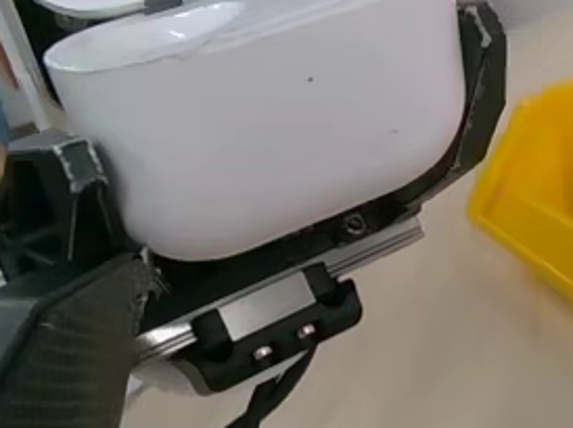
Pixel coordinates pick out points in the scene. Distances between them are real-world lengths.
Quick check: how far is point (x=392, y=151) from point (x=492, y=284)? Reply in plain English.

The Euclidean distance from point (x=392, y=151) to point (x=492, y=284) measures 0.31 metres.

Point (x=392, y=151) or point (x=5, y=372), which one's closer? Reply in plain English.

For point (x=5, y=372) versus point (x=392, y=151), closer to the camera is point (x=5, y=372).

Check which of point (x=492, y=284) and point (x=124, y=193) is farther from the camera. Reply in plain English.

Measured from the camera, the farther of point (x=492, y=284) and point (x=124, y=193) is point (x=492, y=284).

Guess how far point (x=99, y=205) is from the lens. Reply in plain English.

Point (x=99, y=205) lies at roughly 0.13 metres from the camera.

Give the depth of point (x=241, y=353) relative to the camera. Reply in plain English.

Relative to the camera, point (x=241, y=353) sits at a depth of 0.16 metres.

Can you tell how far point (x=567, y=393) is from the camera? Reply in plain English.

The estimated depth of point (x=567, y=393) from the camera is 0.33 metres.

In three-dimensional space, how far apart are point (x=5, y=372) and point (x=567, y=393)? Reply in plain English.

The vector from point (x=5, y=372) to point (x=567, y=393) has a length of 0.30 metres.

